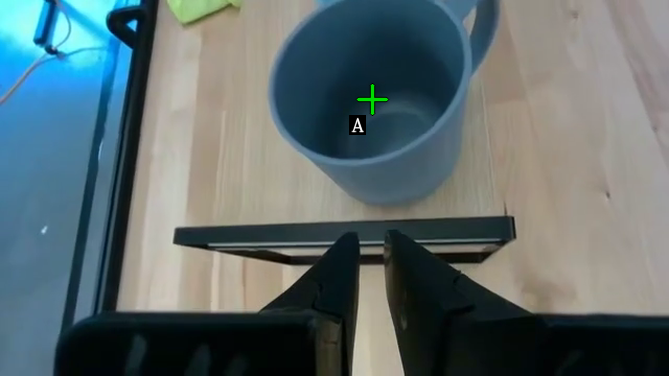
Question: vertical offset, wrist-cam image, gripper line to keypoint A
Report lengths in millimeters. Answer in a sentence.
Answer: The up/down move of the end effector in its own frame that lines it up with keypoint A is 36 mm up.

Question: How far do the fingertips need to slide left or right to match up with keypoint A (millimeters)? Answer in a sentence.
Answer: Seen from the wrist camera, keypoint A is offset from the fingertips by 13 mm right.

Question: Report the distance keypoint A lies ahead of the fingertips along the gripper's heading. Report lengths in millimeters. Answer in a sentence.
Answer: Keypoint A lies ahead of the gripper tips, along the gripper axis, by 135 mm.

